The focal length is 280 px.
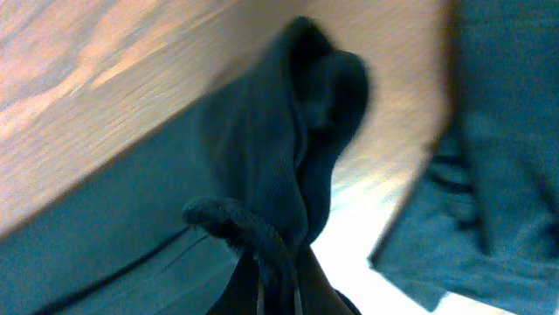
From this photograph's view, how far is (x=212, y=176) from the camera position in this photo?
0.185 meters

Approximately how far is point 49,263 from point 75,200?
53 mm

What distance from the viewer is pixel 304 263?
0.073m

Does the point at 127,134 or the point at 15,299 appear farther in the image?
the point at 15,299

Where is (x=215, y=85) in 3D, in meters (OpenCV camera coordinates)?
(-0.039, -0.045, 0.180)

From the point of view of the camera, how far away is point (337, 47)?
0.568 feet

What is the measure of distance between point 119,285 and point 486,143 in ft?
0.862

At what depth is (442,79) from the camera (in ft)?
0.571

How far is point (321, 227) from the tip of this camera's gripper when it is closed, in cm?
10.0

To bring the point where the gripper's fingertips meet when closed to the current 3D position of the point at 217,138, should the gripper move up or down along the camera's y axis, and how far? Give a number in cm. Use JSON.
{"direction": "up", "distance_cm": 4.6}

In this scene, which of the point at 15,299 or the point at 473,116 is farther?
the point at 15,299

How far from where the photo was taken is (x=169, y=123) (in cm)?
18.5

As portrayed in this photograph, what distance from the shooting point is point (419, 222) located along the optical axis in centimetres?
18.5

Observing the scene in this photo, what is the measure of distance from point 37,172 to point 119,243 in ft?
0.241

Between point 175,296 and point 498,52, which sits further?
point 175,296

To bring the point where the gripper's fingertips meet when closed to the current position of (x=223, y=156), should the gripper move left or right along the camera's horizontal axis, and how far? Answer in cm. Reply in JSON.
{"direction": "left", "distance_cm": 3.4}

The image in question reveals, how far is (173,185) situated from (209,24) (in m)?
0.107

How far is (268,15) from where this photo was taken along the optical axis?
0.563ft

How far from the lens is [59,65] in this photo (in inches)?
7.12

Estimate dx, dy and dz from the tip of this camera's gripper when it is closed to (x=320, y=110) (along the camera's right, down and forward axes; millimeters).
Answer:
(27, -63, 81)

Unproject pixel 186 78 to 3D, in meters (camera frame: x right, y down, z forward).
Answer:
(-0.057, -0.049, 0.180)

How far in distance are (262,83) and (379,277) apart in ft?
0.506

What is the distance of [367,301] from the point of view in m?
0.201

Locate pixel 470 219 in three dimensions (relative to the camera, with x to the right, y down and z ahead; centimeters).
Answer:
(11.7, 3.8, 17.0)

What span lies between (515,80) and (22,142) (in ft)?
1.033
